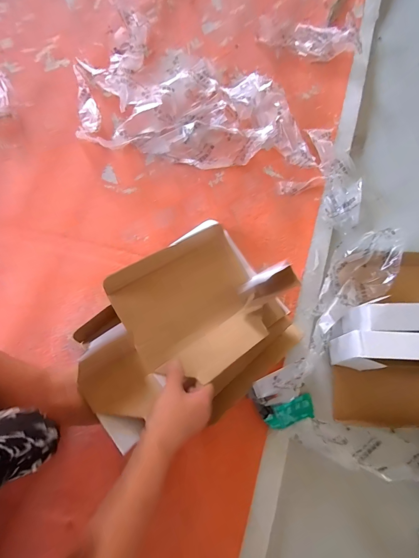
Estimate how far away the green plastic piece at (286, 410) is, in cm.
47.5
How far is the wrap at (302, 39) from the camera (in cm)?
64.5
